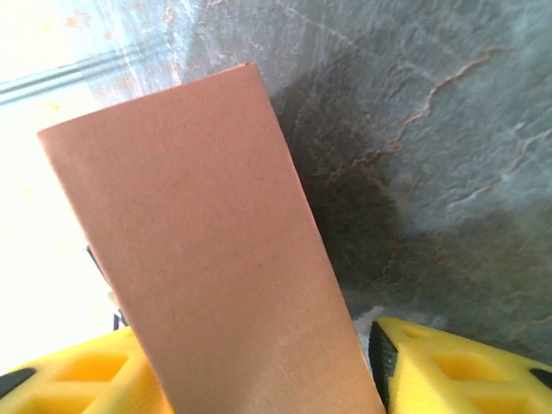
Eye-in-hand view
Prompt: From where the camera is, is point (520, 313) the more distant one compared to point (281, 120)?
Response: No.

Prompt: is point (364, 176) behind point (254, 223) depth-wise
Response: Yes.

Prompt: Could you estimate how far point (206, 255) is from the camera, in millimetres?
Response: I'd say 65 millimetres.

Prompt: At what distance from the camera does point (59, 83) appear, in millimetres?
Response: Somewhere near 709 millimetres.

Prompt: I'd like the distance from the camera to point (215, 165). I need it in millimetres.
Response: Estimated at 65 millimetres.

